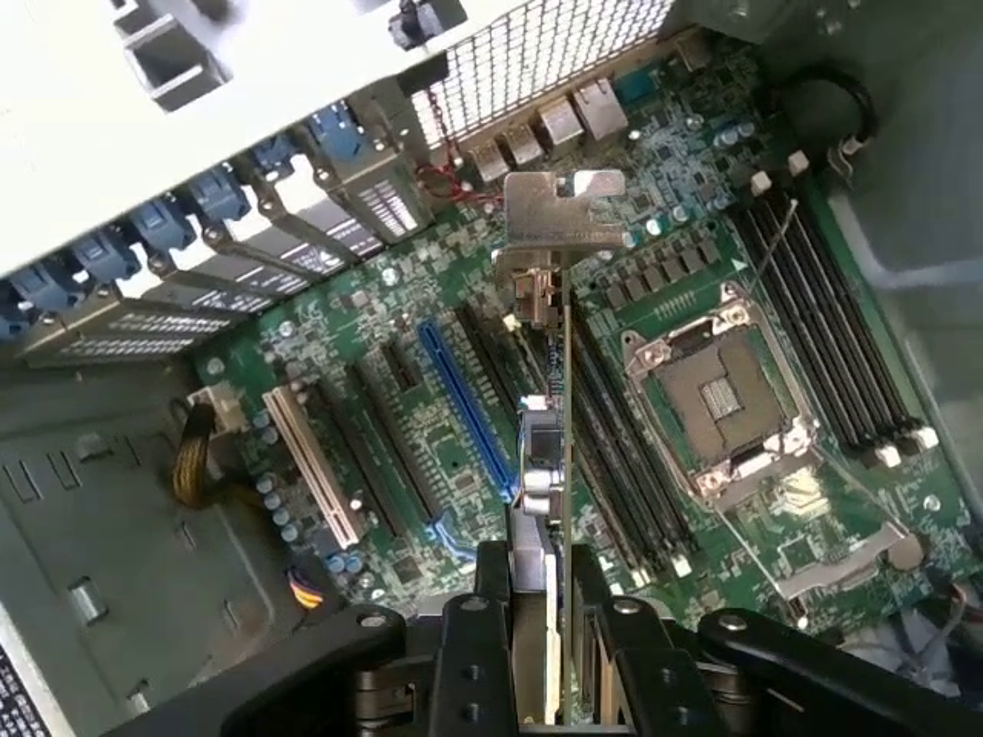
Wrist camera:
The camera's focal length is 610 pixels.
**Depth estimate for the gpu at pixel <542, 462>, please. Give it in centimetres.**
Around 14.6 cm.

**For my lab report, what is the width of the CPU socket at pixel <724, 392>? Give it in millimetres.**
About 73 mm.

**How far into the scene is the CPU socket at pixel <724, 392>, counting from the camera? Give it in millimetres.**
Around 302 mm.

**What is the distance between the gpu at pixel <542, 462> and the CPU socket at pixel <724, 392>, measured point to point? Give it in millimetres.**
I'd say 188 mm.

